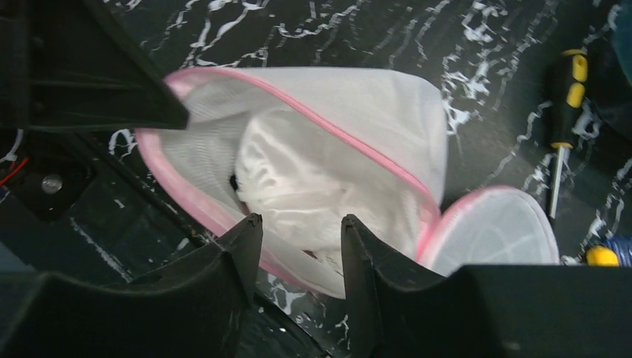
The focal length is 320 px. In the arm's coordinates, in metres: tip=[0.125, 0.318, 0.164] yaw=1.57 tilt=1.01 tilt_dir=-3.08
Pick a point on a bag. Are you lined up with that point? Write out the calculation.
Bag: at (372, 175)
Going straight down, the gripper lands at: (313, 222)
Gap right in the picture ≈ 0.040 m
Gap up in the picture ≈ 0.030 m
Picture right, in the arm's axes = (cos(yaw), sin(yaw)) = (cos(1.57), sin(1.57)) = (0.001, 1.000)
Picture up, in the arm's axes = (-sin(yaw), cos(yaw)) = (-1.000, 0.001)
Move = gap right × picture right + gap up × picture up = 0.040 × (0.001, 1.000) + 0.030 × (-1.000, 0.001) = (-0.030, 0.040) m
New position = tip + move = (0.125, 0.318) + (-0.030, 0.040) = (0.095, 0.358) m
Length of the move = √((-0.030)² + 0.040²) = 0.050 m
Lined up (within 0.02 m)? 0.050 ≥ 0.02, so no
